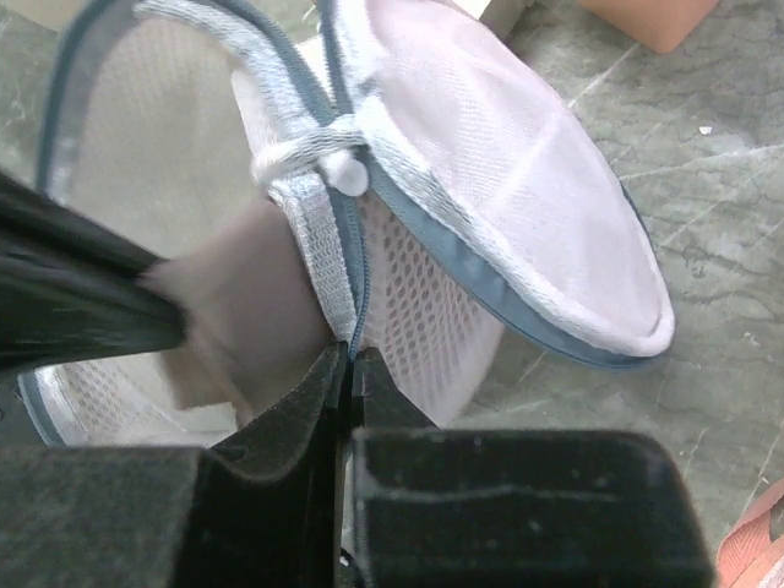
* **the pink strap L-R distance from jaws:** Right: 14.5 cm.
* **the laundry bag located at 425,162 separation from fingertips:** 6.0 cm.
